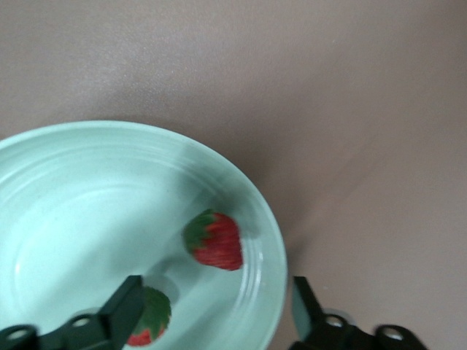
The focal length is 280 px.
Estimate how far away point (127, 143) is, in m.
0.150
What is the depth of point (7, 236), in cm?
15.4
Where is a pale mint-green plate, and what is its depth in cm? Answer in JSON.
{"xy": [99, 196], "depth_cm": 16.2}
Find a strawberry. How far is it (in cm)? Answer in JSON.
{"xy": [211, 235], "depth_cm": 15.8}
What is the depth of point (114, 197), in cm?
16.4
